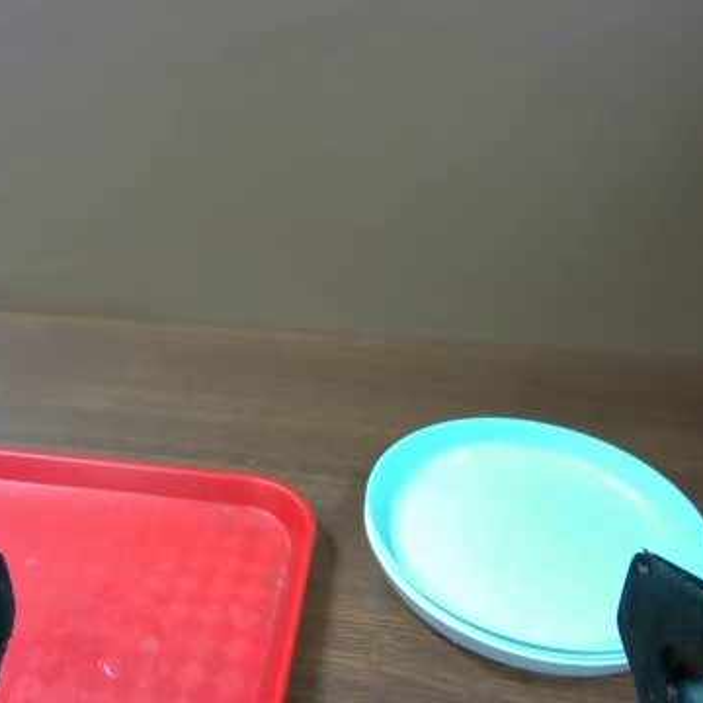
Q1. the pale light blue plate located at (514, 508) less than 40 cm from the end effector fingertips
Reply YES or NO.
A1. YES

